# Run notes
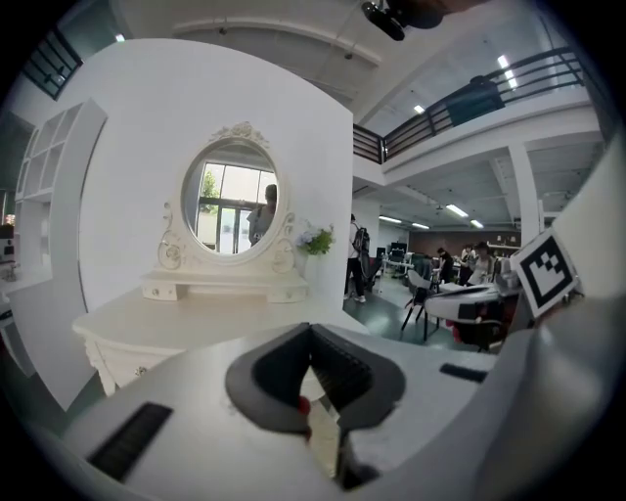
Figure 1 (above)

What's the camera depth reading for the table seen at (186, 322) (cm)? Roughly 35.1 centimeters
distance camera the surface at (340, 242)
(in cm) Roughly 83.9 centimeters
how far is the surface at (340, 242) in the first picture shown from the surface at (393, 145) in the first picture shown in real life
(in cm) Roughly 331.9 centimeters
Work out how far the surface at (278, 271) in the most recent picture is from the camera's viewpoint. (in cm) Roughly 70.3 centimeters
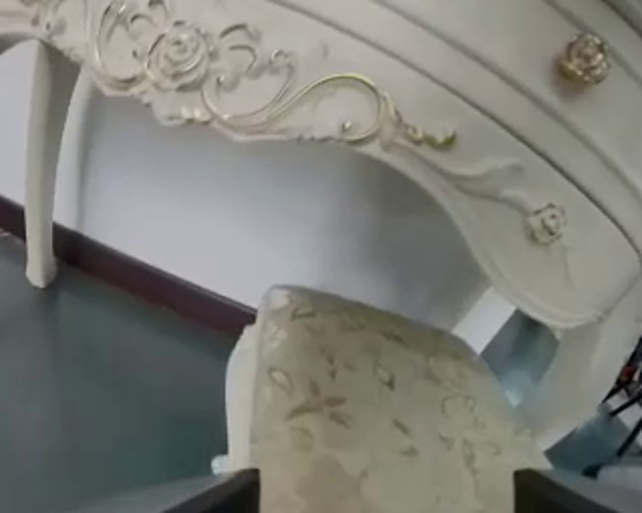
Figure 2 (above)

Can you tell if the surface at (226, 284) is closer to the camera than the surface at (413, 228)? Nope
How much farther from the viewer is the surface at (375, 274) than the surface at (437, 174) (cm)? Roughly 48.6 centimeters
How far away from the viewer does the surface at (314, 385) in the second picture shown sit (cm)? Roughly 17.1 centimeters
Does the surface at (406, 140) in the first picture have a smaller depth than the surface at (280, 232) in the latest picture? Nope
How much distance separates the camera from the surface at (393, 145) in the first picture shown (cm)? Roughly 261.6 centimeters
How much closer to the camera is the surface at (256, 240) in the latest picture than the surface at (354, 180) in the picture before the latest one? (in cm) 213.4 centimeters
